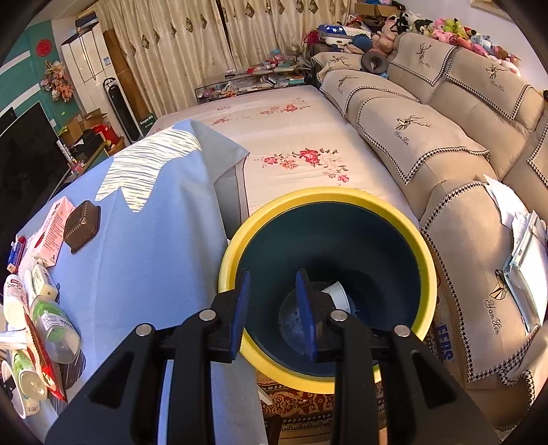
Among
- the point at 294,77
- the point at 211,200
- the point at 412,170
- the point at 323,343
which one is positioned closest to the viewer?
the point at 323,343

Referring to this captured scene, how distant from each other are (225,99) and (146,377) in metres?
2.36

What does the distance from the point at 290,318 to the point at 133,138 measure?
2.54 metres

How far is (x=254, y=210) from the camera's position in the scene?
35.11 inches

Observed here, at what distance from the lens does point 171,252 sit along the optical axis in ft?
0.60

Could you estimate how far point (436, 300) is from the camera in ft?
0.51

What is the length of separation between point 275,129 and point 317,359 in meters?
1.43

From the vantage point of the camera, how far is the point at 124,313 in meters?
0.15

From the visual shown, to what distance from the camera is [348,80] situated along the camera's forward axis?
3.747 ft

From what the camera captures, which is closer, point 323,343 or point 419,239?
point 323,343

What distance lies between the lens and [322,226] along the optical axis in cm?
28.9

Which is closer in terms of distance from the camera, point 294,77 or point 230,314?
point 230,314

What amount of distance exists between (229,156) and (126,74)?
264.6 centimetres

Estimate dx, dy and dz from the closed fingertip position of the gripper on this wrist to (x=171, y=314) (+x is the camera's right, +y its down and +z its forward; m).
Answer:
(-0.083, 0.038, 0.017)

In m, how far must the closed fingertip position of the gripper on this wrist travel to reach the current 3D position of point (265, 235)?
0.14

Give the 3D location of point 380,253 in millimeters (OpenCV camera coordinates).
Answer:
(149, 41, 261)

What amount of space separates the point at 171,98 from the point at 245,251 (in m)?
2.75

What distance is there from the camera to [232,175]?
45.3cm

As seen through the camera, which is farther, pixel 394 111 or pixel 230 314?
pixel 394 111

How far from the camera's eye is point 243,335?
0.560 ft

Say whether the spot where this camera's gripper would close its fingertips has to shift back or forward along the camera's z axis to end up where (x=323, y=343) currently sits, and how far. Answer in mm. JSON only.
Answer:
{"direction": "back", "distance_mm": 63}

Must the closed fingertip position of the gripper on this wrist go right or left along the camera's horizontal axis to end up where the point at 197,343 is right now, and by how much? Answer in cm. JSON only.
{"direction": "left", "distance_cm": 2.6}

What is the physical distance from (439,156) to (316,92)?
152.8cm

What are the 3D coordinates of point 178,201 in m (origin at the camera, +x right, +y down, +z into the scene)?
(-0.103, -0.025, 0.217)

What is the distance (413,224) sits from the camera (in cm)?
72.8

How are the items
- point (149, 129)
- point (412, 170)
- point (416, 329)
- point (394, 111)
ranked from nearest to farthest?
point (416, 329) < point (412, 170) < point (394, 111) < point (149, 129)

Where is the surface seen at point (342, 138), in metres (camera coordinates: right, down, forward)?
(0.430, -0.527, 1.166)
